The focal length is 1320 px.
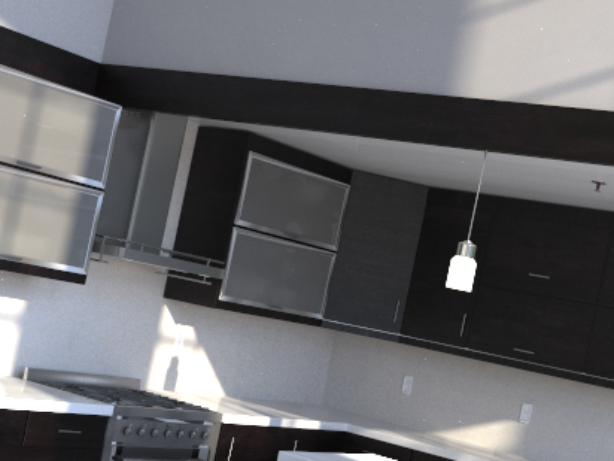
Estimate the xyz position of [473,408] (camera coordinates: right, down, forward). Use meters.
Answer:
(0.96, 1.02, 7.52)

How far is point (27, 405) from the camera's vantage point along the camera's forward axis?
5403mm

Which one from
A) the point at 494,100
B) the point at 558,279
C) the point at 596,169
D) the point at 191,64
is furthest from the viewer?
the point at 558,279

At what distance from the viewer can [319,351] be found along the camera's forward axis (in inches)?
318

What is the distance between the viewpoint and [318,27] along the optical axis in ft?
18.5

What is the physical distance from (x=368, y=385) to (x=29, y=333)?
7.95 ft

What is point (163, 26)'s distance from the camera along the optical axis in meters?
6.17

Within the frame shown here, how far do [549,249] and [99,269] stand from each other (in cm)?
236

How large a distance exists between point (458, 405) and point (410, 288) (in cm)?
74

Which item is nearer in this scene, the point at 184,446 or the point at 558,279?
the point at 184,446

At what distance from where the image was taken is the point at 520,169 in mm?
6004

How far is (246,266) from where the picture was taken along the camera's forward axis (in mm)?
6858

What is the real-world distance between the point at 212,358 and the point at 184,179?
1.03m

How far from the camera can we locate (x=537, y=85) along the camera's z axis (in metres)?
4.97

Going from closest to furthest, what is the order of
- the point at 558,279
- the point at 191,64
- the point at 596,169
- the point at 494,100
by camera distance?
the point at 494,100, the point at 596,169, the point at 191,64, the point at 558,279

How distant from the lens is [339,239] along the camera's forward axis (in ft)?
24.5

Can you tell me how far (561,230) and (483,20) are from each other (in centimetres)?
213

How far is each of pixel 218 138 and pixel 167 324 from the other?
101 cm

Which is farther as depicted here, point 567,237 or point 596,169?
point 567,237

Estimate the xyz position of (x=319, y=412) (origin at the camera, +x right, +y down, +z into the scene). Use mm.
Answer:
(74, 1044, 7561)

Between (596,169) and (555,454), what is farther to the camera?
(555,454)

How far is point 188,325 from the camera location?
23.3 ft

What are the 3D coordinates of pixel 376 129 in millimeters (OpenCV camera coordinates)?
(281, -406, 5340)
